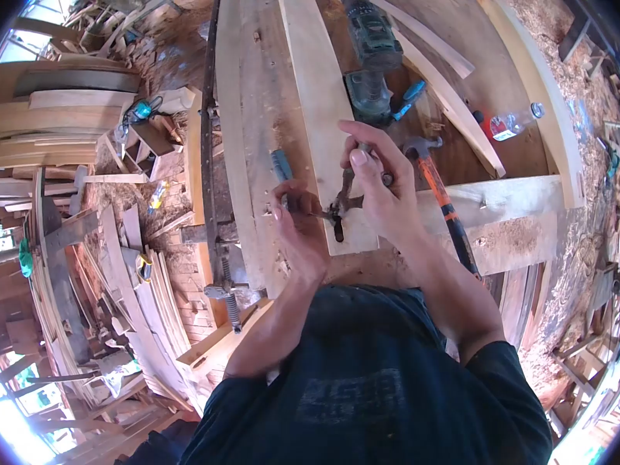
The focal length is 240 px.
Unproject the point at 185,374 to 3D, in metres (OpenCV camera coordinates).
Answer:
(-0.506, 0.574, 0.740)

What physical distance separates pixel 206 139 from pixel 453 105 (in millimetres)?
605

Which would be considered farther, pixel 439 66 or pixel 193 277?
pixel 193 277

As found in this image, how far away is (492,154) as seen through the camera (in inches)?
15.30

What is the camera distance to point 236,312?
64.5 cm

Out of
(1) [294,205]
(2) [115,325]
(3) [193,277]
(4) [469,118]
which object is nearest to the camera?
(1) [294,205]

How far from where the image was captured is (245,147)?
0.54 meters

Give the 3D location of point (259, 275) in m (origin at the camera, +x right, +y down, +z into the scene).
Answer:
(-0.125, 0.105, 0.570)

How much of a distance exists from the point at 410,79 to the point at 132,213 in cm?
133.1

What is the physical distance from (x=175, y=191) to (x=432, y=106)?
1.06 metres

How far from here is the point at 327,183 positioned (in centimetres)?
41.0

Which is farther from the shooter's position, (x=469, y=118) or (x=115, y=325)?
(x=115, y=325)

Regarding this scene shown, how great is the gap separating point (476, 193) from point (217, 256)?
624 millimetres

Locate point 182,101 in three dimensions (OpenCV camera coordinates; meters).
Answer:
(-0.581, -0.598, 0.850)

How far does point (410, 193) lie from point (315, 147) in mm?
236

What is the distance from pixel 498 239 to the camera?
0.45 metres

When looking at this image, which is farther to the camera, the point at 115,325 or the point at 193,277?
the point at 115,325

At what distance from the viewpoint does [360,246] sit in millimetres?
412

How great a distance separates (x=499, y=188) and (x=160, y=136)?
4.142ft

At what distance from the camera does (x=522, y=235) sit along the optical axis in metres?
0.43

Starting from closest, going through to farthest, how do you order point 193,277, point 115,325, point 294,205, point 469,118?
point 294,205, point 469,118, point 193,277, point 115,325

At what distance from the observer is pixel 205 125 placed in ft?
1.78

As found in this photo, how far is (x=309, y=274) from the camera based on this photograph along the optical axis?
28.8cm
